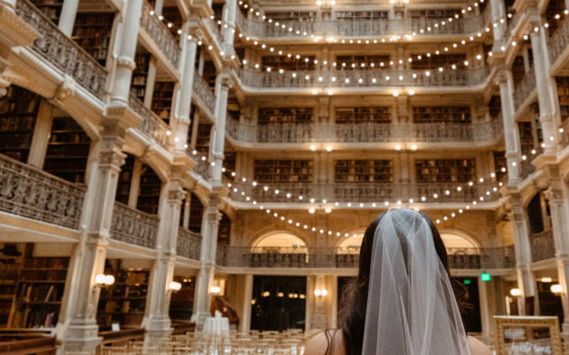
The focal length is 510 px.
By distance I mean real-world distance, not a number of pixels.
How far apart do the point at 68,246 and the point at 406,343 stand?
862 cm

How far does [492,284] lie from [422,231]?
1707 cm

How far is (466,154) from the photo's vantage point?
18315mm

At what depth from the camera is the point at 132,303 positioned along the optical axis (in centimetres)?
1329

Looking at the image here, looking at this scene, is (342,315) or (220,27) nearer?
(342,315)

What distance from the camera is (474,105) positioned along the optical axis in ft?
60.8

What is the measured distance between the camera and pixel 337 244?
18.6 metres

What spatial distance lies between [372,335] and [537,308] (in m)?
13.2

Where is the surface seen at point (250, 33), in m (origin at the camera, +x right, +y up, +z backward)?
(-1.31, 5.65, -19.74)

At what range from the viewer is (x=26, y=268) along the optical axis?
10337 millimetres

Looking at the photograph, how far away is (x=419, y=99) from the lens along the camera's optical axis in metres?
18.9

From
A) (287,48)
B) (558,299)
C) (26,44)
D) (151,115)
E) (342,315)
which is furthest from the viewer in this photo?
(287,48)

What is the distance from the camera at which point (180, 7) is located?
13513mm

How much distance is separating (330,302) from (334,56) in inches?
371

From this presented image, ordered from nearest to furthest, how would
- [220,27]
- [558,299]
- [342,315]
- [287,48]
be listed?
[342,315]
[558,299]
[220,27]
[287,48]

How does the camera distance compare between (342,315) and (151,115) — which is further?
(151,115)

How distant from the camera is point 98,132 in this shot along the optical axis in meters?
9.70

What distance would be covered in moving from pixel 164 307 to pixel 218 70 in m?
7.84

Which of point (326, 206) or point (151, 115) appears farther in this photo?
point (326, 206)

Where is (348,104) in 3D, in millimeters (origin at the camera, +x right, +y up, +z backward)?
(2542, 2880, -19598)

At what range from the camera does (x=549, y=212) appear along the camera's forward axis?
13984 millimetres

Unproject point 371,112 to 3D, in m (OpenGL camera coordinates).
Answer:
(3.43, 2.56, -19.47)

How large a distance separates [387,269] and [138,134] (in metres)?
9.65
